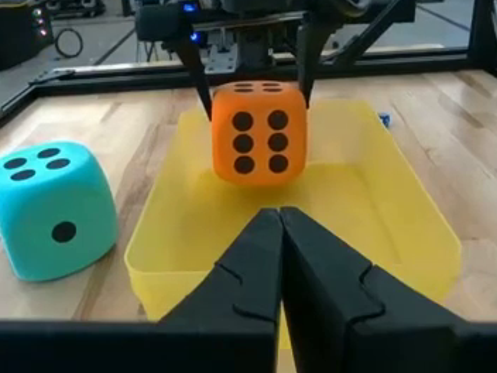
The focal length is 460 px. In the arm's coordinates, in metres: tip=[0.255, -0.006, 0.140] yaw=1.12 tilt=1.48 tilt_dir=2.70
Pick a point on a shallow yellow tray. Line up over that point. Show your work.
Shallow yellow tray: pixel (390, 204)
Spot straight below the gripper: below the picture
Error right in the picture ~ 0.099 m
Error up in the picture ~ 0.221 m
Picture right, in the arm's axes = (cos(yaw), sin(yaw)) = (cos(1.12), sin(1.12)) = (0.436, 0.900)
Picture up, in the arm's axes = (-sin(yaw), cos(yaw)) = (-0.900, 0.436)
Move = error right * picture right + error up * picture up = 0.099 * (0.436, 0.900) + 0.221 * (-0.900, 0.436) = (-0.156, 0.185) m
Goal = tip + move = (0.255, -0.006) + (-0.156, 0.185) = (0.099, 0.179) m
Length of the move = sqrt((-0.156)**2 + 0.185**2) = 0.242 m
Already lined up (within 0.02 m)? 0.242 >= 0.02, so no
